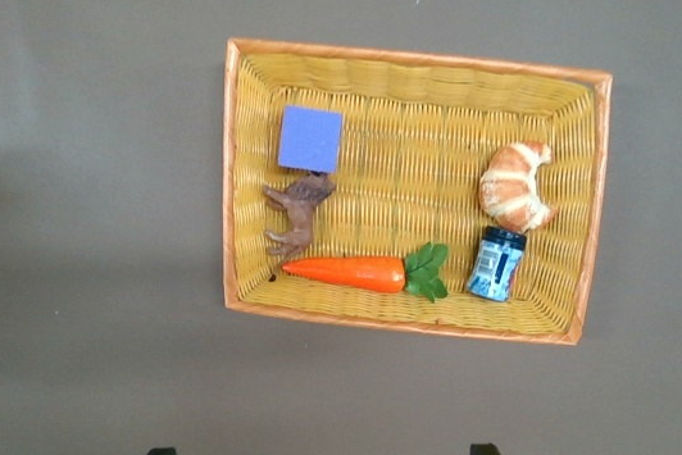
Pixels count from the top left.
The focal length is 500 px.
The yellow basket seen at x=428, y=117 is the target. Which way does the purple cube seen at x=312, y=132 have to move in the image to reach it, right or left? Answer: Right.
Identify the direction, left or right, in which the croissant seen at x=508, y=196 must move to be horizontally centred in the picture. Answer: Left.
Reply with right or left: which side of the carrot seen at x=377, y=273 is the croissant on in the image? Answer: Right.
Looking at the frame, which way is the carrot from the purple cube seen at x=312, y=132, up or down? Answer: Down.
